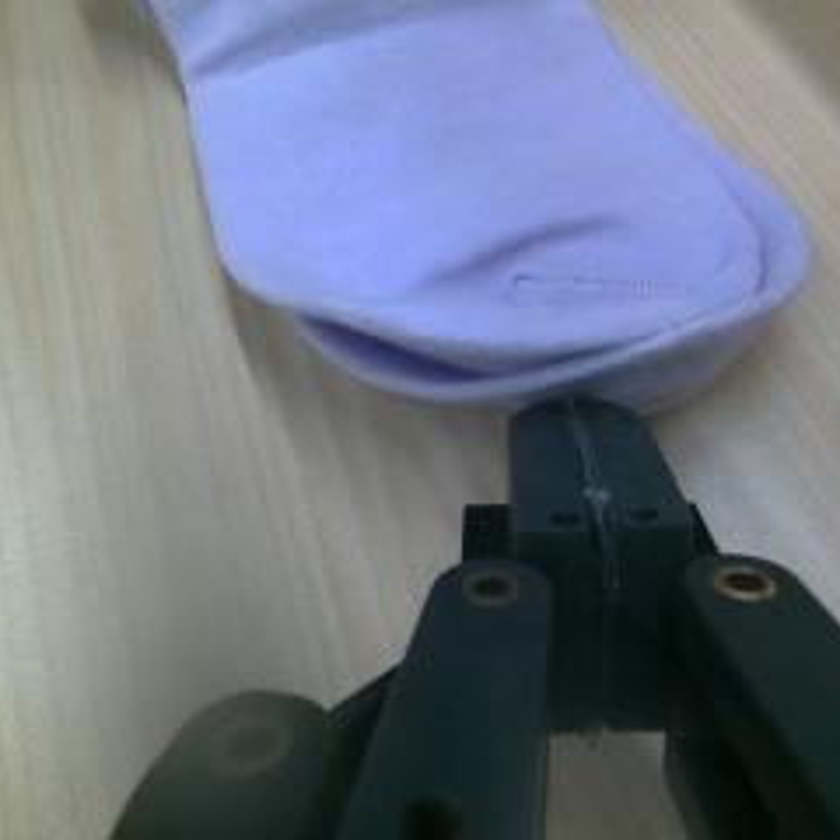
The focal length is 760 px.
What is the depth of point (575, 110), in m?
0.131
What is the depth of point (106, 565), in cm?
11.7
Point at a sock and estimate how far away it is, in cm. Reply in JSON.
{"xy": [516, 246], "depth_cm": 10.8}
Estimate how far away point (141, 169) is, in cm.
15.2
